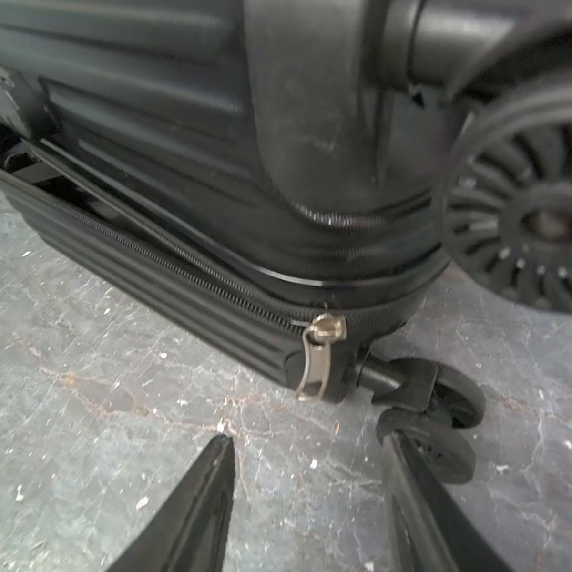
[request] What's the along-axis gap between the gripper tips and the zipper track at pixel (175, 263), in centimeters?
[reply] 8.5cm along the approach axis.
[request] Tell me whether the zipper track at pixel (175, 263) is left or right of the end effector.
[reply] The zipper track at pixel (175, 263)? left.
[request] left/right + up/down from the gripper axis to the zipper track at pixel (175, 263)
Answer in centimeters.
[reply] The gripper should go 6.9cm to the left and 2.2cm up.
